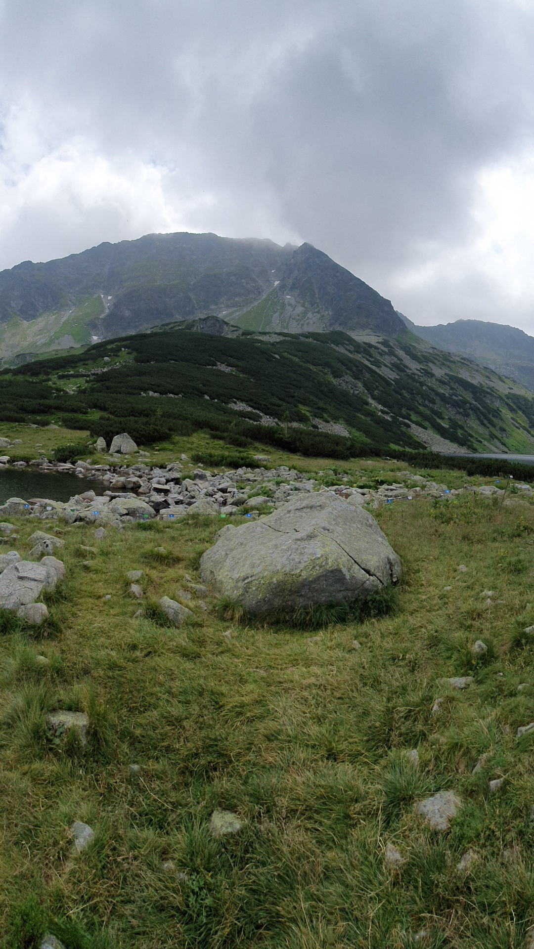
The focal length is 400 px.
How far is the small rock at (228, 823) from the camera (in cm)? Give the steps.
Opposite edges: (209, 824), (243, 824)
Actual span ≈ 28.8 cm
Apparent span = 243 − 209 = 34 px
Depth = focal length × actual span / apparent span = 400 × 28.8 / 34 = 338.8 cm
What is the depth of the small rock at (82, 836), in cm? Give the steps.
Opposite edges: (75, 821), (75, 854)
Actual span ≈ 26.1 cm
Apparent span = 854 − 821 = 33 px
Depth = focal length × actual span / apparent span = 400 × 26.1 / 33 = 316.4 cm
